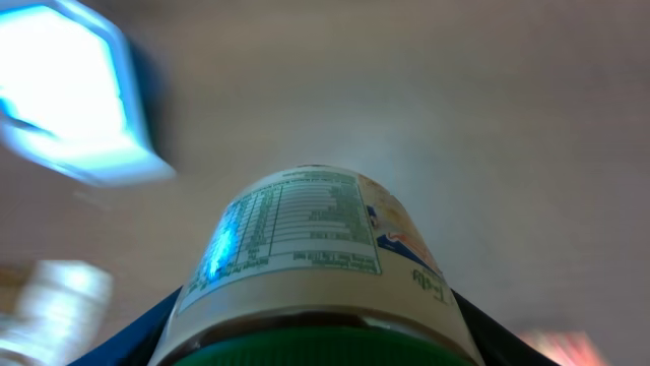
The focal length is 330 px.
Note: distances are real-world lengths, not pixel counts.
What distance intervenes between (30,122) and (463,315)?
33.0 centimetres

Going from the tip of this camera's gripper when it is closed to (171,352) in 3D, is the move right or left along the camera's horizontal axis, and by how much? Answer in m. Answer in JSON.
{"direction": "left", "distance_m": 0.026}

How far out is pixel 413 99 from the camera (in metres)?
0.303

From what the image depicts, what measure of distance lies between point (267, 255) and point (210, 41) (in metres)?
0.330

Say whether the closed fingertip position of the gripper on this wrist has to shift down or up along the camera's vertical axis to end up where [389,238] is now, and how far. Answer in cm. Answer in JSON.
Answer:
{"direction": "up", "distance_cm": 2.2}

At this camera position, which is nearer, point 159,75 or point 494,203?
point 494,203

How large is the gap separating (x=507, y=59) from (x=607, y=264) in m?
0.193

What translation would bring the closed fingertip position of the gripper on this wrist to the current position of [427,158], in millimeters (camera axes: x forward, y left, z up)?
(197, -93, 55)

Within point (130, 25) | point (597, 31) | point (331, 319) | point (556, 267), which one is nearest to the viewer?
point (331, 319)

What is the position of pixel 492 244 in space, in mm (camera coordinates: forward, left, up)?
(273, -142, -53)

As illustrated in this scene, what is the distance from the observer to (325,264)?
6.4cm

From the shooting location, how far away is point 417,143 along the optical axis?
0.968ft

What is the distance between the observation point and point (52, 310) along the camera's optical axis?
0.288m

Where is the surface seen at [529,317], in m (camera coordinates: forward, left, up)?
(0.260, -0.166, -0.109)

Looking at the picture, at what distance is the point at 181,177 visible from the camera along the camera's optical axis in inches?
12.30

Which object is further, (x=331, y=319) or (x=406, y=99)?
(x=406, y=99)

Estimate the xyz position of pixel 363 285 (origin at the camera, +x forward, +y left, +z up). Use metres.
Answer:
(0.061, -0.008, -0.019)

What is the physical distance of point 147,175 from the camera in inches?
12.31

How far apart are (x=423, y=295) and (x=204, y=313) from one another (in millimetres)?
42

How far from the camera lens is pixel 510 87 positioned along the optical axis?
0.296 m

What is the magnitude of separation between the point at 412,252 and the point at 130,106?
26.6cm

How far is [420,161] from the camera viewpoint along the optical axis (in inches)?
11.50

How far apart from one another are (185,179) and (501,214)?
0.285 meters

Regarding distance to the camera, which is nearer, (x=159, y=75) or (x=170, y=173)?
(x=170, y=173)

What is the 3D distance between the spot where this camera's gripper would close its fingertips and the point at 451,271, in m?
0.212

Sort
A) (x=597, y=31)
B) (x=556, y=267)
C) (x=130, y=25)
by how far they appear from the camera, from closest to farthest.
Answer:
(x=556, y=267), (x=597, y=31), (x=130, y=25)

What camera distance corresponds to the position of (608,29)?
0.296 meters
